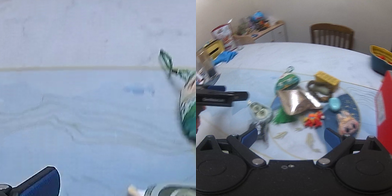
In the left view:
- Find which of point (x=115, y=105) and point (x=179, y=20) lies farther from the camera. Reply in plain English.
- point (x=179, y=20)
- nearer the camera? point (x=49, y=79) or point (x=137, y=20)
Reply in plain English.
- Point (x=49, y=79).
- distance camera point (x=149, y=18)
In cm, please. Reply in plain English.
- That's 44.4 cm.
- Would point (x=132, y=168) be farther from the viewpoint than point (x=72, y=10)? Yes or no?
- No.
- What's the spatial distance between point (x=49, y=79) and point (x=179, y=20), in cm? Reply in plain English.
- About 24.6 cm.
- how far between point (x=132, y=168) and point (x=115, y=105)
In cm, please. Reply in plain English.
- Estimated: 8.0 cm.
- Let me check the distance from point (x=149, y=18) to point (x=137, y=20). In cm, please. Reply in plain English.
- ~2.3 cm
